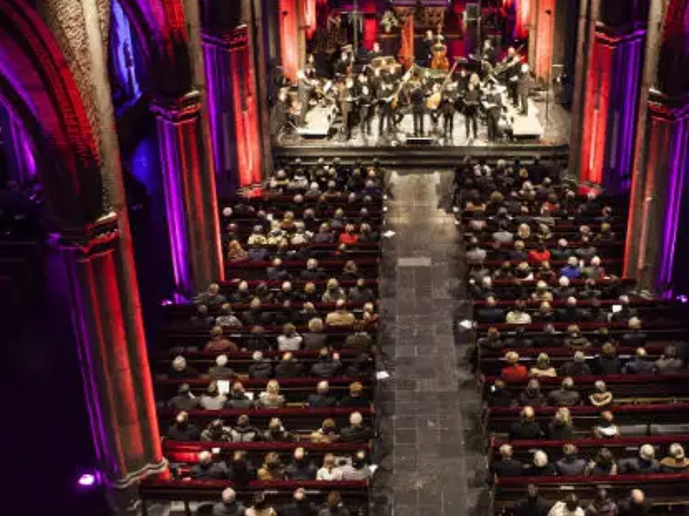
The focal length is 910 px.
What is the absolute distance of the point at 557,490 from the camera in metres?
12.3

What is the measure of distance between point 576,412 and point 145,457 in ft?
20.9

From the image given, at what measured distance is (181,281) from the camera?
60.0 ft

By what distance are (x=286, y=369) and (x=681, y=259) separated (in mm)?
9453

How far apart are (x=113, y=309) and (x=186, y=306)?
4.64 m

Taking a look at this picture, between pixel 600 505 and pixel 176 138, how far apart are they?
9.88 m

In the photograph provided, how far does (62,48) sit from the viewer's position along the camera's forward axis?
1081 centimetres

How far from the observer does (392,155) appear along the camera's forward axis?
24349 millimetres

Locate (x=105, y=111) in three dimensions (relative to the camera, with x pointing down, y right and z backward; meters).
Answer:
(-1.90, -3.08, -12.05)

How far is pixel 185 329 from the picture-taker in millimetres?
16445

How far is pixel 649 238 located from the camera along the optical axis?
1716 centimetres

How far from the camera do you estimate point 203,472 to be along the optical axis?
1306cm

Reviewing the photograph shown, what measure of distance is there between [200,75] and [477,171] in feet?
25.2

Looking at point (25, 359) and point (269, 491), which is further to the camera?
point (25, 359)

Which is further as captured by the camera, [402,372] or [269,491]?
[402,372]

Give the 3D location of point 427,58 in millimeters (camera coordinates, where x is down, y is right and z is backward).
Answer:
(-6762, 2818, -30573)

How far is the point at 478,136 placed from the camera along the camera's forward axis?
24.9 metres

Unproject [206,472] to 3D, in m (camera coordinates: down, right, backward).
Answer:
(2.97, -1.90, -13.05)

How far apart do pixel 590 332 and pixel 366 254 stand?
4965 millimetres

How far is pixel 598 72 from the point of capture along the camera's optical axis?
20593 millimetres

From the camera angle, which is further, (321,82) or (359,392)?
(321,82)

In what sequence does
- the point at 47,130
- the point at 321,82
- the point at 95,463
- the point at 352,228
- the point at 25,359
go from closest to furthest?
the point at 47,130 < the point at 95,463 < the point at 25,359 < the point at 352,228 < the point at 321,82

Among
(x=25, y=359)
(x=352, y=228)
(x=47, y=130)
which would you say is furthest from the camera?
(x=352, y=228)
